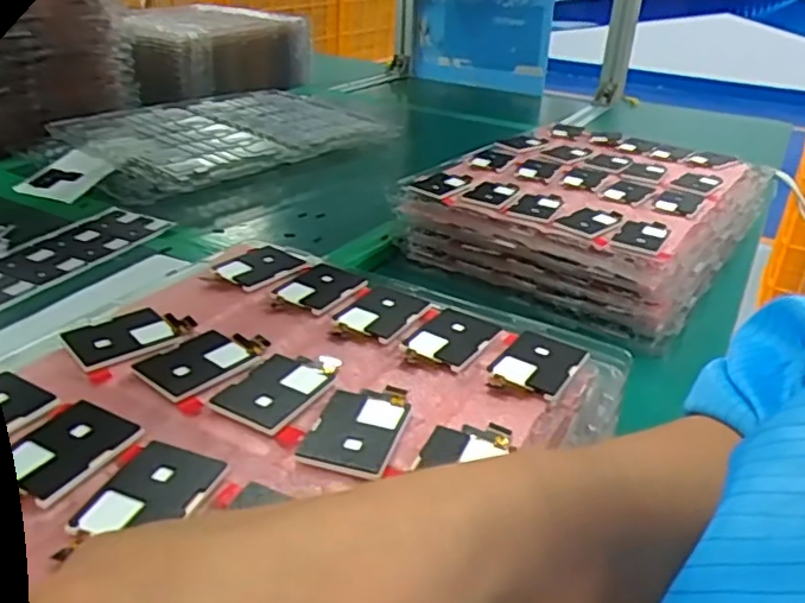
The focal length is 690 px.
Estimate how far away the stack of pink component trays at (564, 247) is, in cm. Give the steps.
Endpoints: (401, 183), (729, 257)
Physical span ≈ 32.8 cm
Span in the image = √((729 - 401)² + (257 - 183)²) = 336 px
Depth = focal length · physical span / span in the image = 690 · 32.8 / 336 = 67.4 cm
